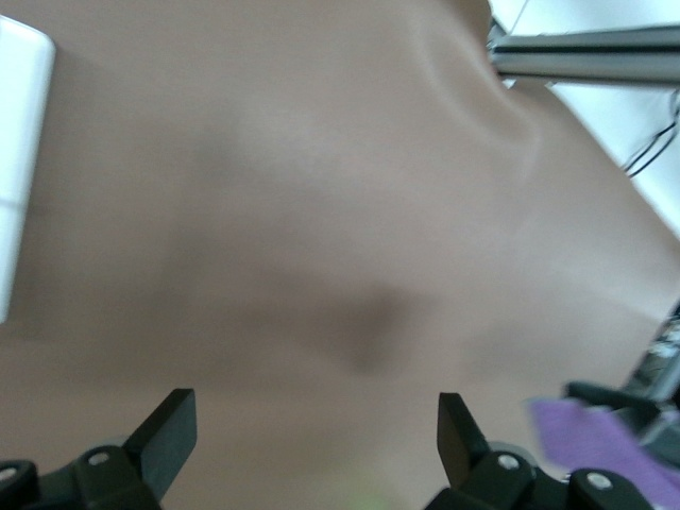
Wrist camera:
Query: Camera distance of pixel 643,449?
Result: 38.2 centimetres.
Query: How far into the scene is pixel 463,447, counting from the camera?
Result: 11.6 centimetres.
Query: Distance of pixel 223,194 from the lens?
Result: 41.8 centimetres.
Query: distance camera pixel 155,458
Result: 12.1 centimetres.
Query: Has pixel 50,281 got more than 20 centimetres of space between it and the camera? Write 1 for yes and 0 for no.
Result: 1
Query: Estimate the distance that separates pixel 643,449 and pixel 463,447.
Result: 38.4 centimetres.
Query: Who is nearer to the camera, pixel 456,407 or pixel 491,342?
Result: Pixel 456,407.
